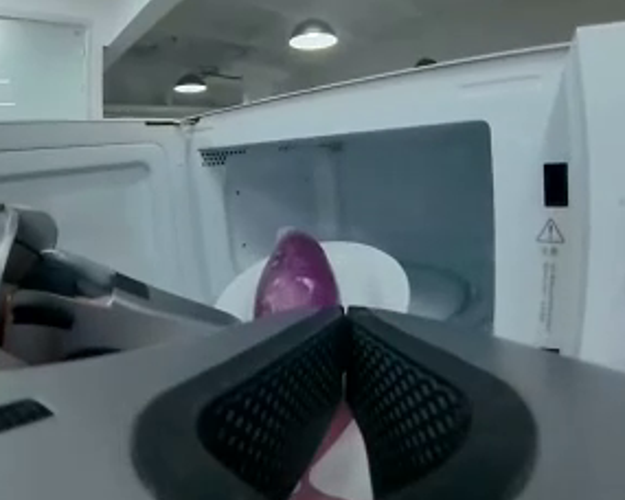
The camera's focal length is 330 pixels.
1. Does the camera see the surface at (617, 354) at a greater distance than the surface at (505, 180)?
no
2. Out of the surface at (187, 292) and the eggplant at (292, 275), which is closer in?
Should be the eggplant at (292, 275).
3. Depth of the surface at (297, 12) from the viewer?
It's 140.0 inches away.
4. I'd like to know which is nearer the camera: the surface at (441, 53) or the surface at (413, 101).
The surface at (413, 101) is in front.
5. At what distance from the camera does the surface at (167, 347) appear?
3.4 inches from the camera.
